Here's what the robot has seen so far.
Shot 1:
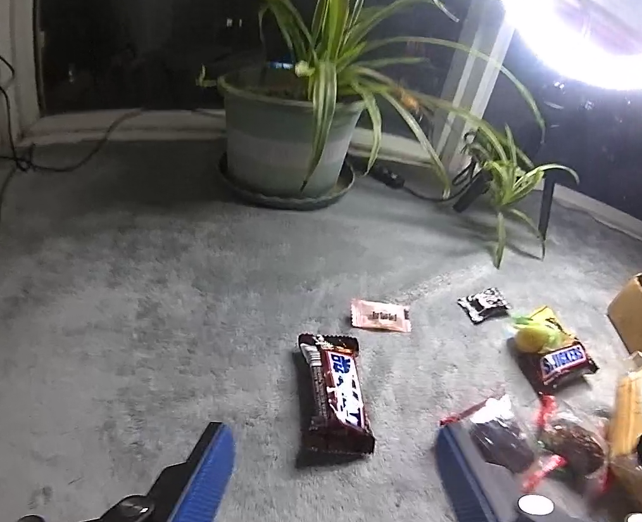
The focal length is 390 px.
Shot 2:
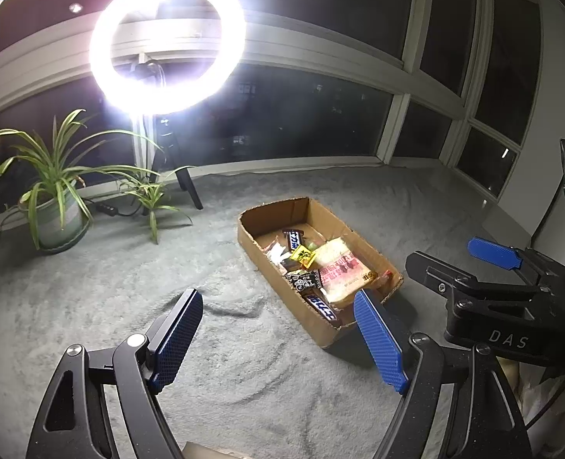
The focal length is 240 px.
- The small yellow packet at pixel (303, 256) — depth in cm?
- about 37.4 cm
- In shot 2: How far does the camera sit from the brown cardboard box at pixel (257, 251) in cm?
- about 35.9 cm
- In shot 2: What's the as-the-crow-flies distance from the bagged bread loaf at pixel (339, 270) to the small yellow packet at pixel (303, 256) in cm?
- about 6.3 cm
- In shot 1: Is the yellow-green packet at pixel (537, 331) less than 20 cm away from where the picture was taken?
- no
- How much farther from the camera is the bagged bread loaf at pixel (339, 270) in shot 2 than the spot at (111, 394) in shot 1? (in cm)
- 13.4 cm
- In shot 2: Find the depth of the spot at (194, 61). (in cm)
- about 40.2 cm
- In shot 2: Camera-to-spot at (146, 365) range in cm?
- about 6.5 cm
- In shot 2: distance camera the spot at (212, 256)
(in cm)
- about 40.3 cm
